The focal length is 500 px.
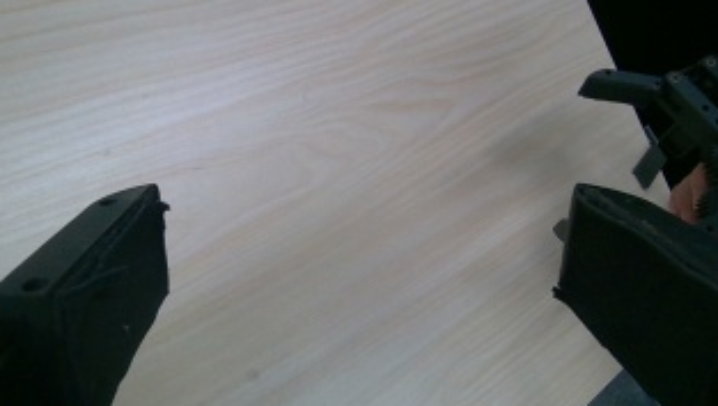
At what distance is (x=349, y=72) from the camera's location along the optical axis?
316 millimetres

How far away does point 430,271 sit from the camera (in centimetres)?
32.9

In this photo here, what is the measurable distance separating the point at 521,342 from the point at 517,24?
240mm

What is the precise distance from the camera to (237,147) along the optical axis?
0.27m

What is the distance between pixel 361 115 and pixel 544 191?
0.529 ft

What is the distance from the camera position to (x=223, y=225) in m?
0.27

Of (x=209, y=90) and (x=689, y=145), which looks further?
(x=689, y=145)

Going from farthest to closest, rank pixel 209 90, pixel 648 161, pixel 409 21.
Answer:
pixel 648 161 > pixel 409 21 > pixel 209 90

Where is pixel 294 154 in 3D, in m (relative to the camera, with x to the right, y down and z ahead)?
(-0.038, -0.029, 0.291)

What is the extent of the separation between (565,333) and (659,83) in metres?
0.18

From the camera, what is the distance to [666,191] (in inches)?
18.02

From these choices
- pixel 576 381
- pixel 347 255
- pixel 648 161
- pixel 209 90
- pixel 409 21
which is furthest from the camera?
pixel 648 161

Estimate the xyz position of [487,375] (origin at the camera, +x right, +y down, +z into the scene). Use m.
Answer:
(0.083, 0.113, 0.341)

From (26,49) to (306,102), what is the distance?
150 mm

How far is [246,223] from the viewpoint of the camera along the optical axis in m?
0.27

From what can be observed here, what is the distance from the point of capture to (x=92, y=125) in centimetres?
23.9

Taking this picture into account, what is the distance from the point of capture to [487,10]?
1.254ft

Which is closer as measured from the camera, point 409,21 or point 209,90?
point 209,90

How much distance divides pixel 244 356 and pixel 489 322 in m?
0.17

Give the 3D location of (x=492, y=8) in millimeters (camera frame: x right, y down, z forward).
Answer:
(101, -150, 384)

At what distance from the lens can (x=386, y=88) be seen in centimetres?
32.9

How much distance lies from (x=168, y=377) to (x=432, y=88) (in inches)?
9.59

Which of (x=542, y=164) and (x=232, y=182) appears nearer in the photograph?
(x=232, y=182)
